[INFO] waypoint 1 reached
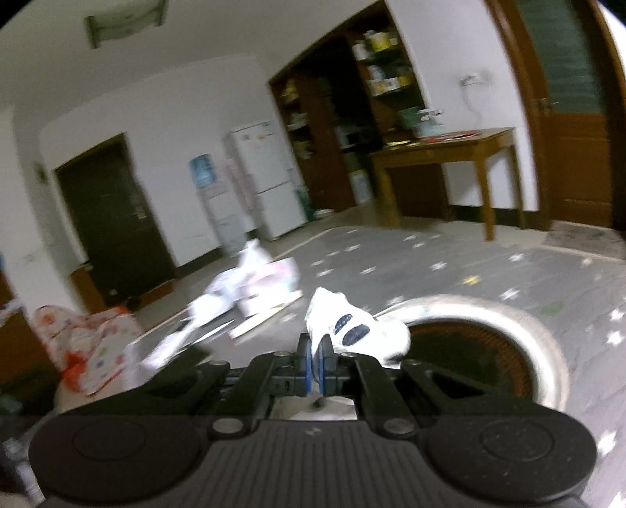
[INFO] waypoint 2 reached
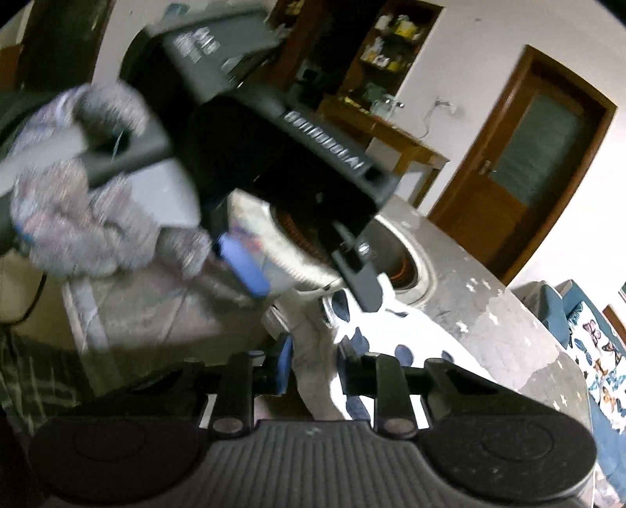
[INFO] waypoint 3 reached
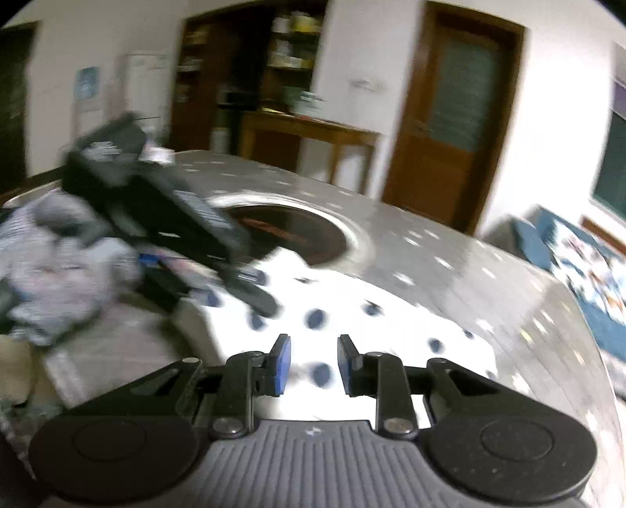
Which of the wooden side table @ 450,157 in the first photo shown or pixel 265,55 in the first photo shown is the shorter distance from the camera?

The wooden side table @ 450,157 in the first photo shown.

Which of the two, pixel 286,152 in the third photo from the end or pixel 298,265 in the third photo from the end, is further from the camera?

Pixel 286,152 in the third photo from the end.

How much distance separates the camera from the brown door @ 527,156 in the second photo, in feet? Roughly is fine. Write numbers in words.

Six feet.

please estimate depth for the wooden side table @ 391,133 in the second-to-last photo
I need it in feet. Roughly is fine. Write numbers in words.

Five feet.

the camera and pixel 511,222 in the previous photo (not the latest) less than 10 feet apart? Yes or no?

Yes.

